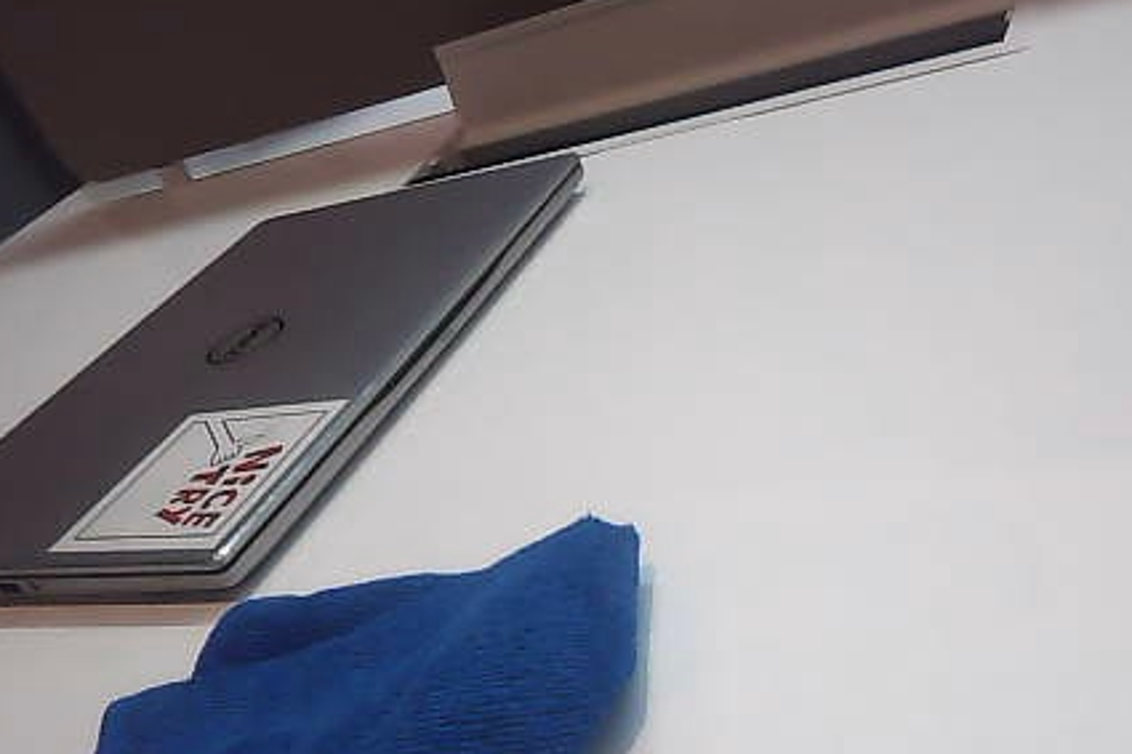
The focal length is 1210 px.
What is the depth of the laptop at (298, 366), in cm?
59.4
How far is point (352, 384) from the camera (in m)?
0.50
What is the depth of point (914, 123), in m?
0.55
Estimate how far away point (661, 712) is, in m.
0.31
